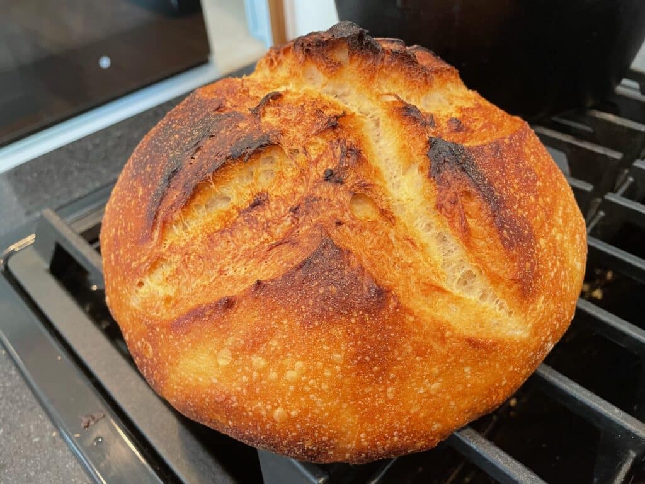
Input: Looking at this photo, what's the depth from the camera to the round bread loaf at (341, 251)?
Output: roughly 31.1 cm
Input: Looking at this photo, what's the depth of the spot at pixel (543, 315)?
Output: roughly 33.3 cm
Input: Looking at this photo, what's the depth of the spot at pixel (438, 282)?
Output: roughly 32.7 cm
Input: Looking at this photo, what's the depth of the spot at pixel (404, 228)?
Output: roughly 33.5 cm
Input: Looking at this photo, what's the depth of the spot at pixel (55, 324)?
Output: roughly 39.8 cm
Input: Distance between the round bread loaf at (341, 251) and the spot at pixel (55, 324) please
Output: roughly 18.1 cm
